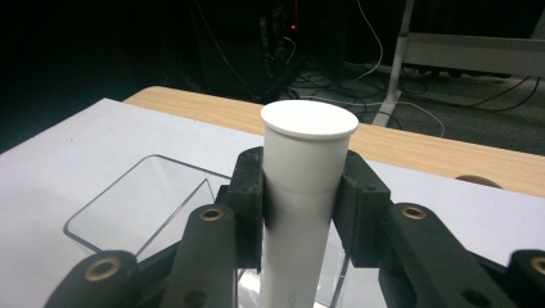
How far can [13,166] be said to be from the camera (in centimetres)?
34.5

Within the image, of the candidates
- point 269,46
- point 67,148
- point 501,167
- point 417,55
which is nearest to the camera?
point 501,167

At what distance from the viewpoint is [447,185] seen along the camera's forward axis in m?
0.26

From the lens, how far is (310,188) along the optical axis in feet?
0.27

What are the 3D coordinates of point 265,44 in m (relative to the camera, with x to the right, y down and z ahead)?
(-0.037, -0.605, 1.542)

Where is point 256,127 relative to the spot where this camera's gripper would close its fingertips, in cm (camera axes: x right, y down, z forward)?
(-3.1, -4.3, 28.7)

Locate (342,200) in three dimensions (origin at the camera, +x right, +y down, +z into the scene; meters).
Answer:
(0.021, 0.014, 0.084)

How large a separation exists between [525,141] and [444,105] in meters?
0.40

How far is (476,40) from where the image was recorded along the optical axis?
126.6cm

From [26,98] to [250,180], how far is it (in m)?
1.13

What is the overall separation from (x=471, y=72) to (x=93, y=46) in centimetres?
197.4

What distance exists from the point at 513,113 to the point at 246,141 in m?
1.66

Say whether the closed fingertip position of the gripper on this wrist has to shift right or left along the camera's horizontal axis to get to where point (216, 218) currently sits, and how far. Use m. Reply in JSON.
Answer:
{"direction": "left", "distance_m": 0.022}

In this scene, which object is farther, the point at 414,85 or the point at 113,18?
the point at 414,85

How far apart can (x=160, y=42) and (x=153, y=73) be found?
0.474 ft

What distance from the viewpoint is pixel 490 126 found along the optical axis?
4.414 feet

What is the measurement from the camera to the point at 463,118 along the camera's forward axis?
1.41 meters

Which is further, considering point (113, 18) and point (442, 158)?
point (113, 18)

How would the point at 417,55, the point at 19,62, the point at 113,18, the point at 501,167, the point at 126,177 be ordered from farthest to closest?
the point at 417,55 → the point at 113,18 → the point at 19,62 → the point at 501,167 → the point at 126,177

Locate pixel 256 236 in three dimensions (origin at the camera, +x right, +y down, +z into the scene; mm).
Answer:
(-4, 22, 75)

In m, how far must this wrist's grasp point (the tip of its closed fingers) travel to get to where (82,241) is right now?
0.10

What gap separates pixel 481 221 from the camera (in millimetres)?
227

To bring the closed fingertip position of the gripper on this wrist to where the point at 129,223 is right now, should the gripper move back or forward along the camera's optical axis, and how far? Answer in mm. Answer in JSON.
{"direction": "forward", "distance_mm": 45}

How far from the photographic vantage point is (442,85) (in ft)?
5.54

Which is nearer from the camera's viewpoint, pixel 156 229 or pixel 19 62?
pixel 156 229

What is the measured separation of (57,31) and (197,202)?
1124 millimetres

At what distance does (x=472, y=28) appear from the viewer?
4.265 feet
